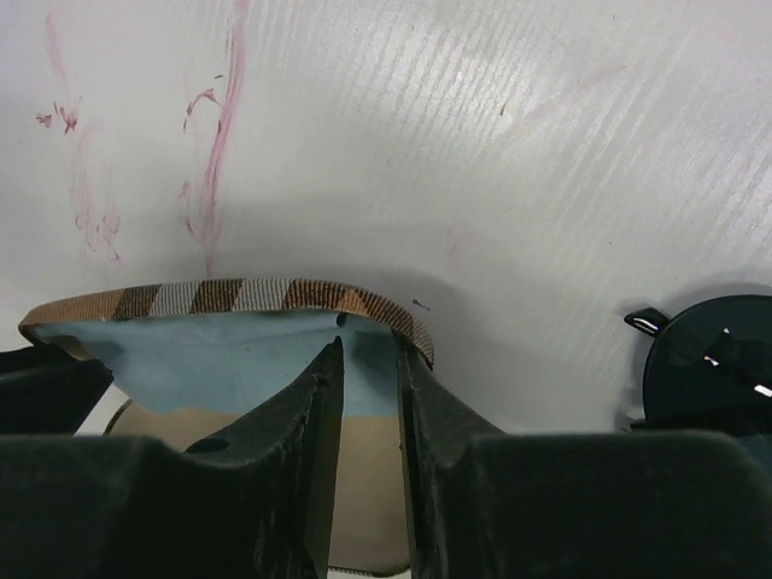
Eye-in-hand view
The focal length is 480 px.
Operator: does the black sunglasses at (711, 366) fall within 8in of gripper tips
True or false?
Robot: True.
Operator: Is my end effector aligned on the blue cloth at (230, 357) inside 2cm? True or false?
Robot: False.
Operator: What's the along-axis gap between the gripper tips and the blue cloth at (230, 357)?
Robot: 14mm.
